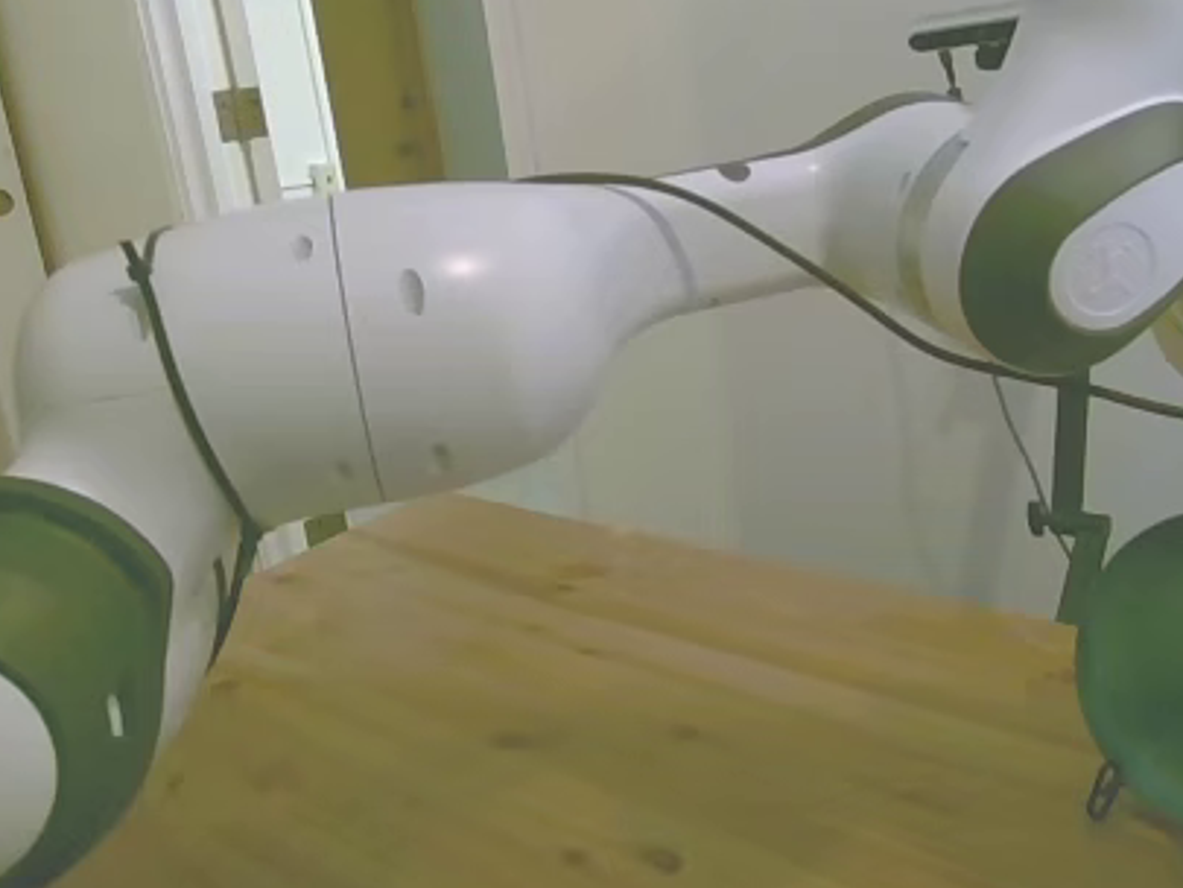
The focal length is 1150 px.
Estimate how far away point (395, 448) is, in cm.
35.4
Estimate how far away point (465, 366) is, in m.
0.351
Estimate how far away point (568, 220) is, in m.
0.393
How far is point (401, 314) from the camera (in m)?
0.344
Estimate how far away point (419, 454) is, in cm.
35.9
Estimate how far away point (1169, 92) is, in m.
0.401
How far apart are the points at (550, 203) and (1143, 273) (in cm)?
20.7
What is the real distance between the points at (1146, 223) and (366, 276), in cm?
26.3
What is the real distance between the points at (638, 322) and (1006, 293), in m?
0.147
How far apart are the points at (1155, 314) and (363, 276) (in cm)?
27.2
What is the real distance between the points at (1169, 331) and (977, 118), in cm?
21.3
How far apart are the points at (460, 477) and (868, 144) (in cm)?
23.7
